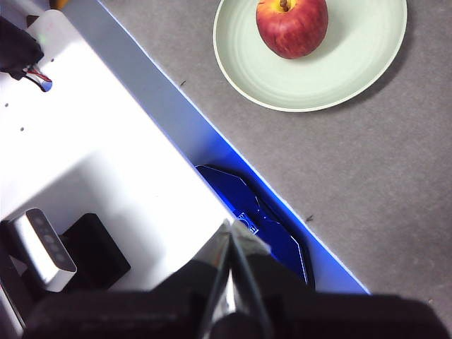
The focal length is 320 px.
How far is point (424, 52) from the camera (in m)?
0.33
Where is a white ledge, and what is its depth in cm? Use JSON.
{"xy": [106, 177], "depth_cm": 39.5}
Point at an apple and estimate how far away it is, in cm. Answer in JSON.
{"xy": [291, 27], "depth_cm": 30.2}
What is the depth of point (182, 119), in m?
1.25
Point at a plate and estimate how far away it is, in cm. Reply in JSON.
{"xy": [353, 59], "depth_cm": 34.1}
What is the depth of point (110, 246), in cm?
37.4
